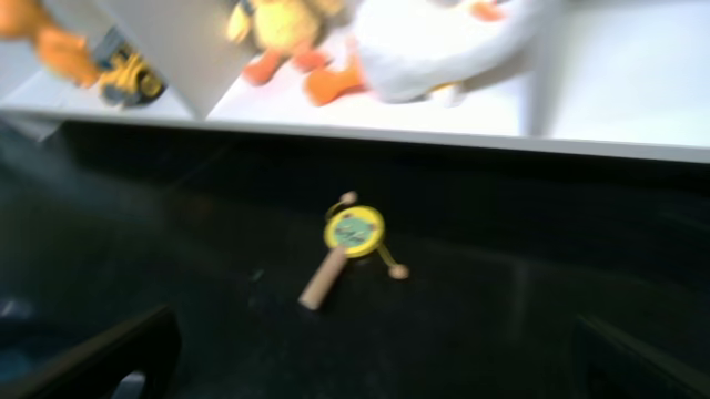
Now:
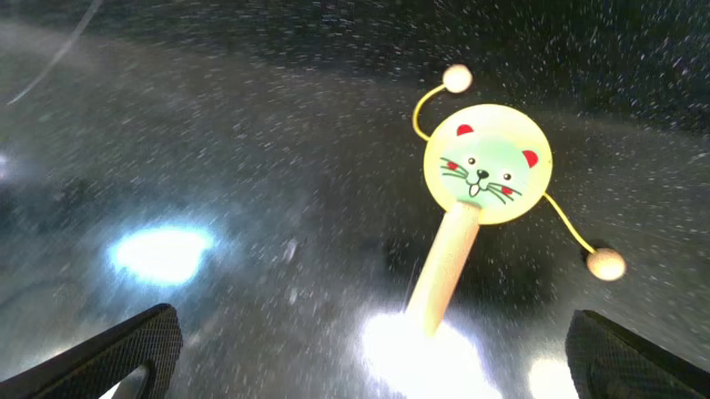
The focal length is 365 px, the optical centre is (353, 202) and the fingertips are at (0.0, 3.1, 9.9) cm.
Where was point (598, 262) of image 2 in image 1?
[395, 269]
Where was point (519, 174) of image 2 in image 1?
[366, 233]
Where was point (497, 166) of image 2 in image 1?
[357, 230]
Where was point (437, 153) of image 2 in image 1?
[333, 225]
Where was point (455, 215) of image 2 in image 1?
[335, 251]
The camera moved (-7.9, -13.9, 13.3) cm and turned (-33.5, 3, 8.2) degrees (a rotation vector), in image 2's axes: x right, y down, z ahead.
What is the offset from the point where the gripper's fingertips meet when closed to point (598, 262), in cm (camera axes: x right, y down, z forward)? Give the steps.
In image 1: (395, 269)
Lens distortion: small
Corrected for the turn = (395, 269) rotated by (33.5, -3, -8.2) degrees = (371, 41)
Disparity in x = 371 - 598 = -227 px
Pixels from centre = 371 - 353 = 18 px
Depth = (focal length × move right - pixels from centre × move ahead) / disparity = (365 × (-7.9) - 18 × 13.3) / (-227) = (-2883.5 - 239.4) / (-227) = -3122.9 / (-227) = 13.8 cm
Right of the camera = (x - centre x) × depth / focal length = (598 - 353) × 13.8 / 365 = 9.3 cm
Down from the camera = (y - centre y) × depth / focal length = (262 - 202) × 13.8 / 365 = 2.3 cm
Offset = (right, down, depth) - fingertips = (9.3, 2.3, 13.8) - (0.0, 3.1, 9.9) = (9.3, -0.8, 3.9) cm
Would closing now pinch that exact spot? no
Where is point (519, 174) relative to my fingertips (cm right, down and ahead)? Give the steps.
In image 1: (366, 233)
Lens distortion: small
Corrected for the turn = (366, 233) rotated by (33.5, -3, -8.2) degrees = (335, 2)
Disparity in x = 335 - 519 = -184 px
Pixels from centre = 335 - 353 = -18 px
Depth = (focal length × move right - pixels from centre × move ahead) / disparity = (365 × (-7.9) - (-18) × 13.3) / (-184) = (-2883.5 - (-239.4)) / (-184) = -2644.1 / (-184) = 14.4 cm
Right of the camera = (x - centre x) × depth / focal length = (519 - 353) × 14.4 / 365 = 6.5 cm
Down from the camera = (y - centre y) × depth / focal length = (174 - 202) × 14.4 / 365 = -1.1 cm
Offset = (right, down, depth) - fingertips = (6.5, -1.1, 14.4) - (0.0, 3.1, 9.9) = (6.5, -4.2, 4.5) cm
Would closing now pinch that exact spot? no
